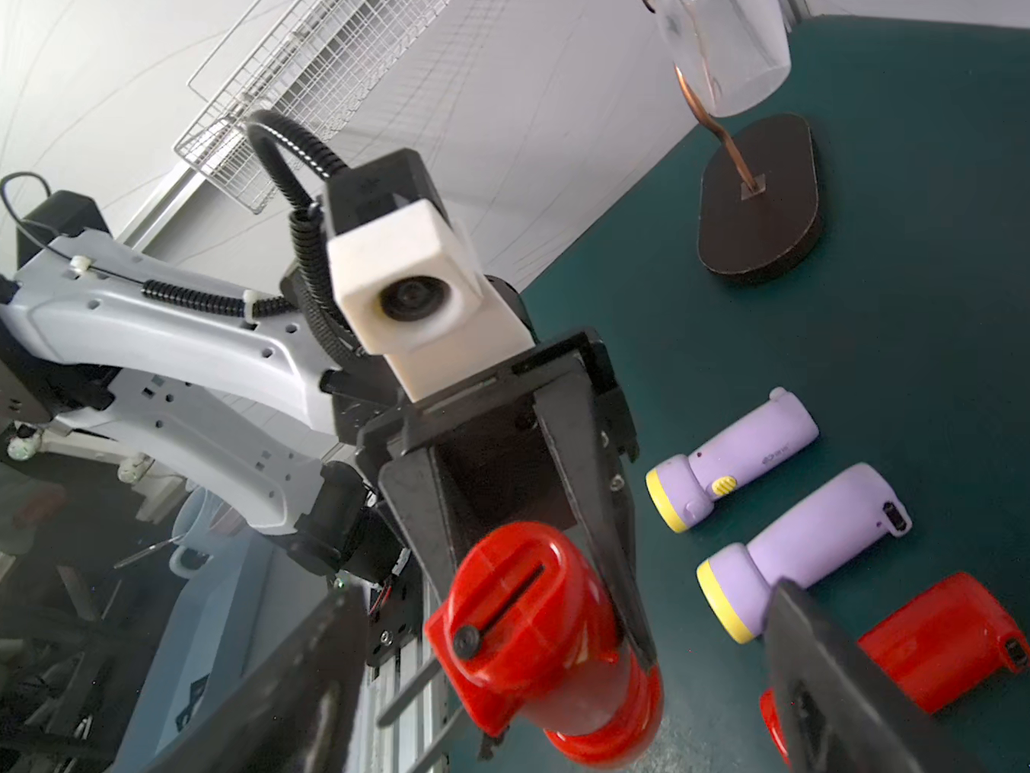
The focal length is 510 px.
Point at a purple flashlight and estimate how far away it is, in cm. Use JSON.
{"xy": [688, 481], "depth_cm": 33.6}
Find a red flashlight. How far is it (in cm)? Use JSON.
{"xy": [952, 637], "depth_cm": 20.9}
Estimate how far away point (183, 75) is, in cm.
60.1
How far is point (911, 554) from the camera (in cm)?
25.9
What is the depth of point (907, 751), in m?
0.064
